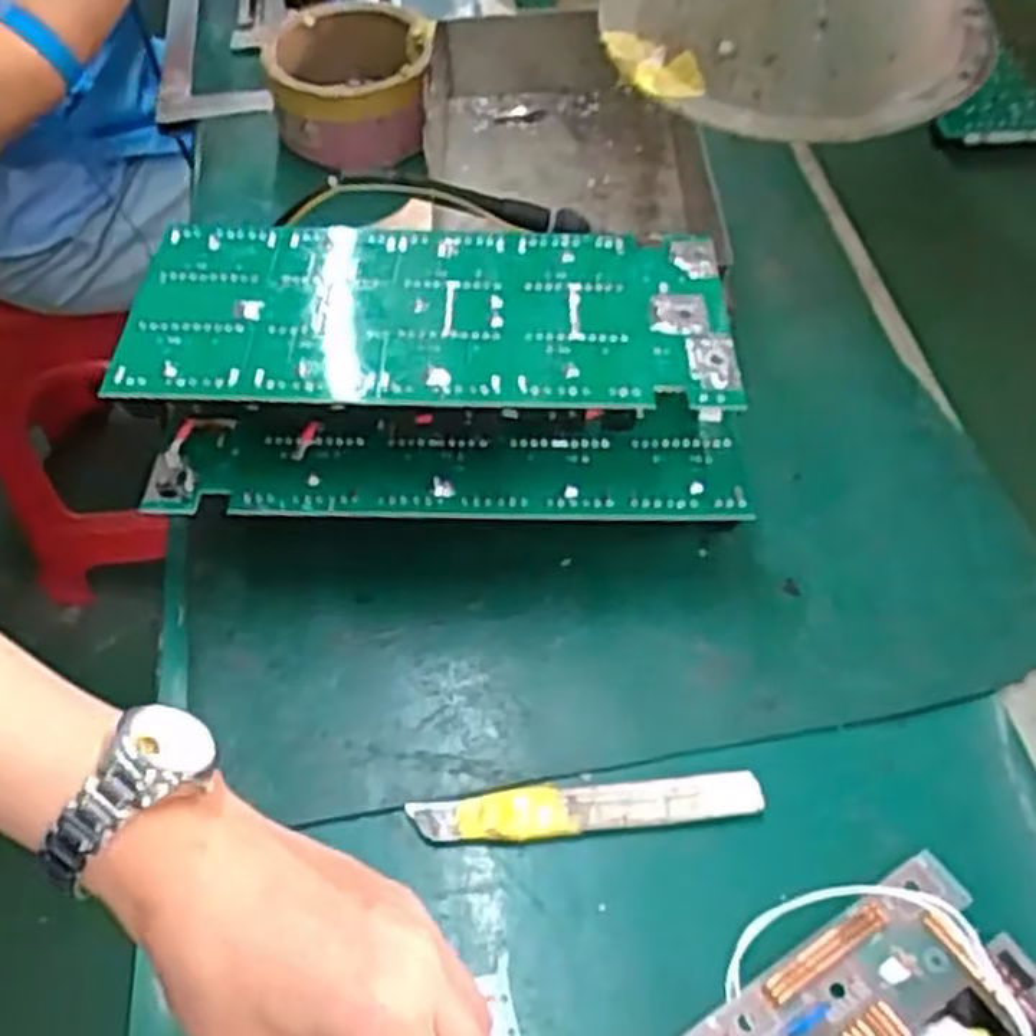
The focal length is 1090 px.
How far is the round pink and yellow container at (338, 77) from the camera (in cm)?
80.2
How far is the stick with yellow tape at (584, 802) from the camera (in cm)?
47.6
